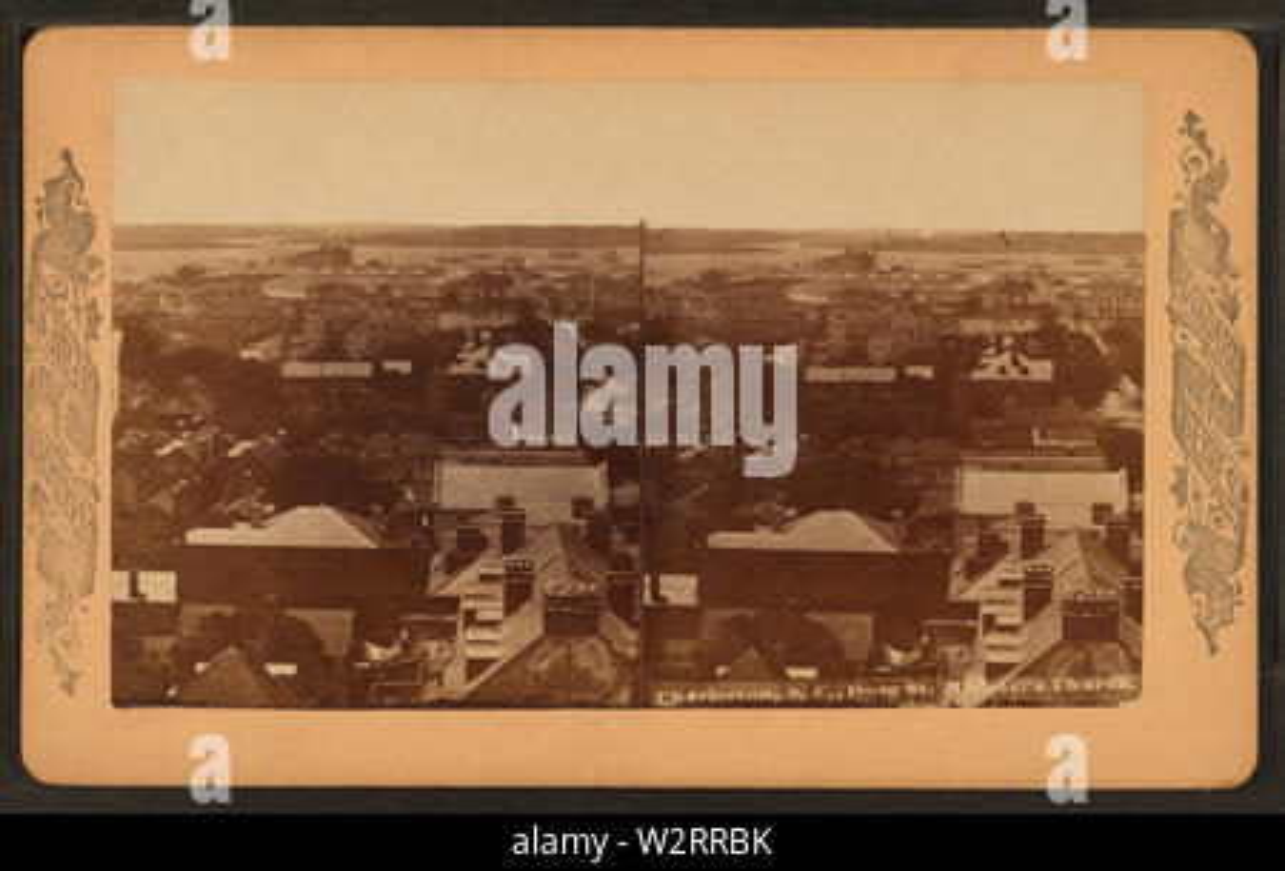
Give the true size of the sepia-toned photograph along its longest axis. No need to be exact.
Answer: 0.15m
